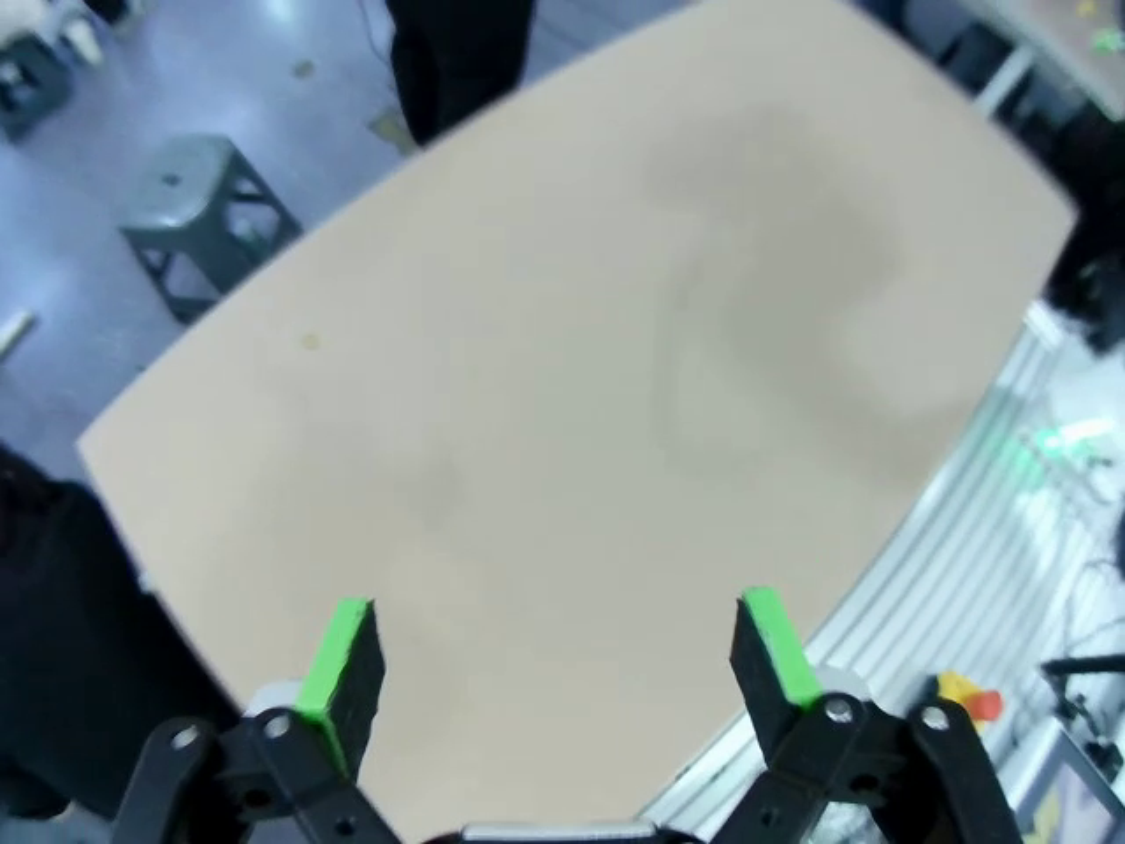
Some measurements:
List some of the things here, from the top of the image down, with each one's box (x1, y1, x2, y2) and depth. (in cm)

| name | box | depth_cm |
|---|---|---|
| gray plastic stool | [120, 135, 301, 324] | 110.7 |
| orange and yellow object | [935, 672, 1004, 728] | 53.2 |

